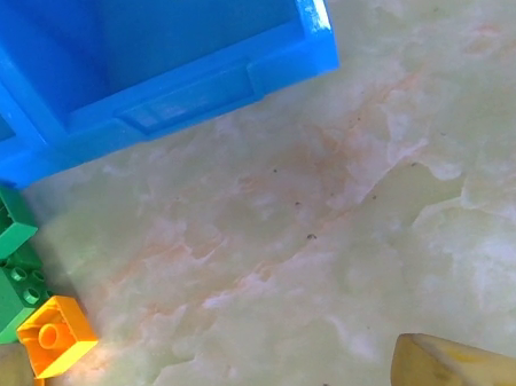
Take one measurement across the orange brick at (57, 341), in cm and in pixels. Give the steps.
True size: about 3.6 cm
Opposite edges: (40, 308), (71, 366)
Apparent size = sqrt((71 - 40)^2 + (366 - 308)^2) = 66 px
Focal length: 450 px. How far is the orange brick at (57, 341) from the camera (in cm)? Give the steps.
Distance from the camera = focal length * true size / apparent size = 450 * 3.6 / 66 = 24.5 cm
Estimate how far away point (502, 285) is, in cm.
19.5
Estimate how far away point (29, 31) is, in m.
0.233
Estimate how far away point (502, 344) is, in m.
0.189
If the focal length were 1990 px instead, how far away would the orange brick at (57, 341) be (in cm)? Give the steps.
Distance from the camera = focal length * true size / apparent size = 1990 * 3.6 / 66 = 108.5 cm
